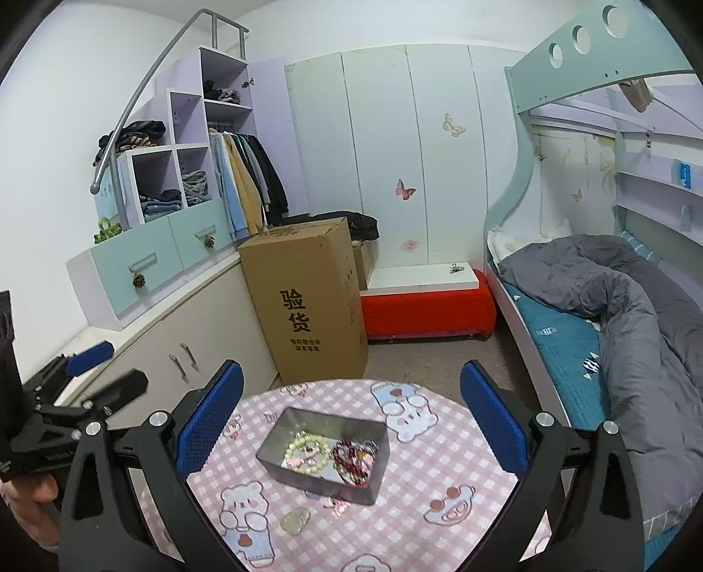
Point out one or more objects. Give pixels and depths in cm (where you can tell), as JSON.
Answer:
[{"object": "grey duvet", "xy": [615, 308]}, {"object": "pale green bead bracelet", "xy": [308, 453]}, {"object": "tall cardboard box", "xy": [308, 299], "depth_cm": 115.7}, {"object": "pink checked cloth", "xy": [440, 462], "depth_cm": 28.3}, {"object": "pale translucent stone", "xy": [295, 519]}]

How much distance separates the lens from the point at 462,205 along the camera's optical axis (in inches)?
59.21

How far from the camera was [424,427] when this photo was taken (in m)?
0.339

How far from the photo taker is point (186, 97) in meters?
0.885

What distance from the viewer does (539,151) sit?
1.220 m

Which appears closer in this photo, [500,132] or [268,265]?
[268,265]

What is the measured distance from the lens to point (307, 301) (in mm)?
1161

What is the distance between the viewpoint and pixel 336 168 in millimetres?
1565

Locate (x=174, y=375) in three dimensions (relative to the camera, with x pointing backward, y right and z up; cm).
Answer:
(-74.6, -60.0, -30.3)

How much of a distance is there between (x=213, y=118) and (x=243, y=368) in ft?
4.661

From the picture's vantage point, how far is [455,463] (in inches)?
10.84

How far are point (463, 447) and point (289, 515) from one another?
0.241 metres

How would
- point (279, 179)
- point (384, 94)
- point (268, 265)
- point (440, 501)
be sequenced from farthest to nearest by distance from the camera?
point (279, 179)
point (384, 94)
point (268, 265)
point (440, 501)

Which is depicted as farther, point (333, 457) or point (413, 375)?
point (413, 375)

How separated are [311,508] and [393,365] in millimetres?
1269

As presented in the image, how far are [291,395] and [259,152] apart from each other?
1398mm

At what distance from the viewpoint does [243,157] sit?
4.034 feet

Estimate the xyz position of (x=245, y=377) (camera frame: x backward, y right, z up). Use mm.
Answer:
(-1152, -489, -422)
